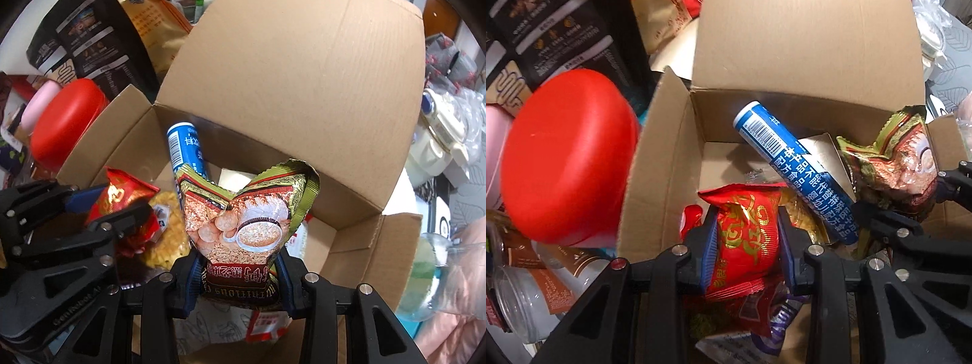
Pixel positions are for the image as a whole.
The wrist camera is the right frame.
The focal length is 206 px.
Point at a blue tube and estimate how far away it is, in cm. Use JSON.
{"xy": [793, 172], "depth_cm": 13.7}
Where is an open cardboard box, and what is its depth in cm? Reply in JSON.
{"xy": [666, 172], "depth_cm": 12.0}
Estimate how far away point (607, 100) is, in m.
0.076
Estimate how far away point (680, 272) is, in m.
0.066
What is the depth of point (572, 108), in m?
0.067
